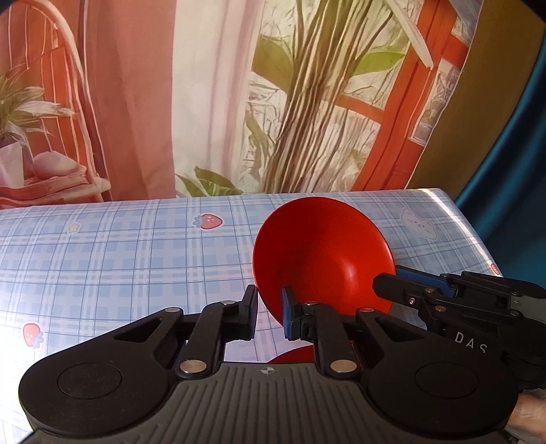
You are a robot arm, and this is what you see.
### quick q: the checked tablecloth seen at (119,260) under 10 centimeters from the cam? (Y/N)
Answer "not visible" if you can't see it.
N.

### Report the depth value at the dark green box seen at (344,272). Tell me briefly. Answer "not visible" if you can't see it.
not visible

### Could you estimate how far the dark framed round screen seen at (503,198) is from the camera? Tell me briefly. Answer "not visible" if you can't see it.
not visible

